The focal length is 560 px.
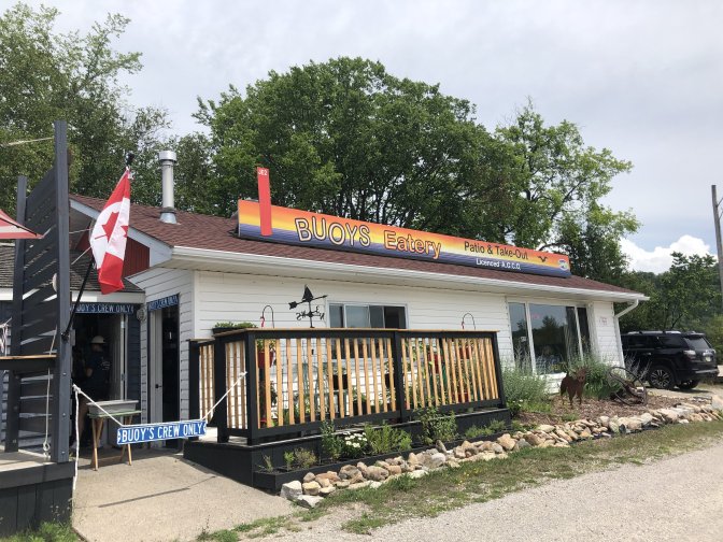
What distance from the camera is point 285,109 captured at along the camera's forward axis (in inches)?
1137

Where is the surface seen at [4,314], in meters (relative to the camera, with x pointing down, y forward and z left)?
(0.66, 8.48, 5.38)

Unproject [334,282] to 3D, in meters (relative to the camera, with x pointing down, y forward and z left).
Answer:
(0.20, 10.12, 0.49)

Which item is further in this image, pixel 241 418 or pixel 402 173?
pixel 402 173

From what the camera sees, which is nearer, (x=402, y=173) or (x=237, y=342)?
(x=237, y=342)

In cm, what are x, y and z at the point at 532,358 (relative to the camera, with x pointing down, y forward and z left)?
(217, 1394, -423)

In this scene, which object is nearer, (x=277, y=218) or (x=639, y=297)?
(x=277, y=218)

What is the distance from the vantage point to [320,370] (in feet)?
21.7

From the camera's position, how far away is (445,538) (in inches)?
173

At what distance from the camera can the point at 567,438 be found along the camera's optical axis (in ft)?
27.7

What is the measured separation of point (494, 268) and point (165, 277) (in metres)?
9.04

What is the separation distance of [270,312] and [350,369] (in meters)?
2.73

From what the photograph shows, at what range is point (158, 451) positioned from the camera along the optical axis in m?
8.22

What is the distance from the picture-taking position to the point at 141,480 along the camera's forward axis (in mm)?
6172

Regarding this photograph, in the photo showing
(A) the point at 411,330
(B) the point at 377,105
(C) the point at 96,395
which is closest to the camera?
(A) the point at 411,330

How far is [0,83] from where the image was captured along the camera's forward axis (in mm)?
22703

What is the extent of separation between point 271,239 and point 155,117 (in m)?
21.3

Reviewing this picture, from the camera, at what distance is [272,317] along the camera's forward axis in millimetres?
9180

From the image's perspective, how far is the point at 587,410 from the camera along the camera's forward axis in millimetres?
10641

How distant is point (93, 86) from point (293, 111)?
31.8 ft

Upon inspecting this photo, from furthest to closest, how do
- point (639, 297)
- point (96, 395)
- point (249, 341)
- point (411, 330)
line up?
point (639, 297) → point (96, 395) → point (411, 330) → point (249, 341)

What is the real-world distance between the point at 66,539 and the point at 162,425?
3.88ft

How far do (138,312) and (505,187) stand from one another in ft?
79.5
